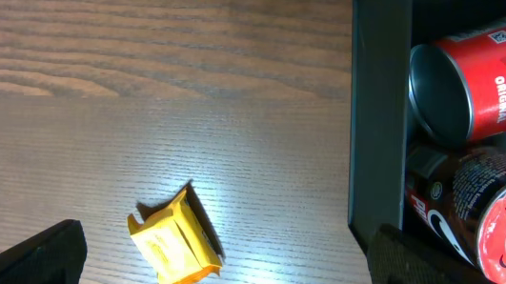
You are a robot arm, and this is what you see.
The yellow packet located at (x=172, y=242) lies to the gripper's left.
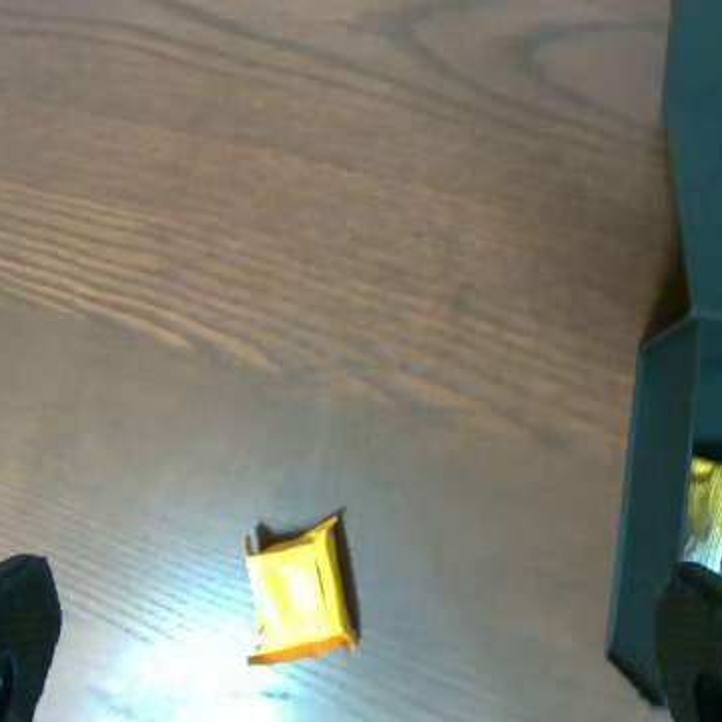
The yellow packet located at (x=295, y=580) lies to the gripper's left.
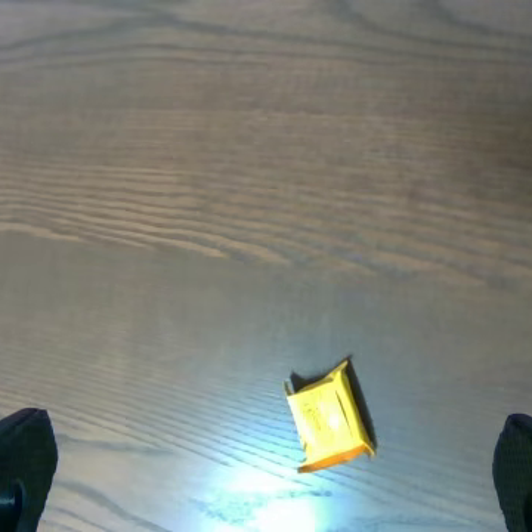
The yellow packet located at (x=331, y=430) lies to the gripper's right.
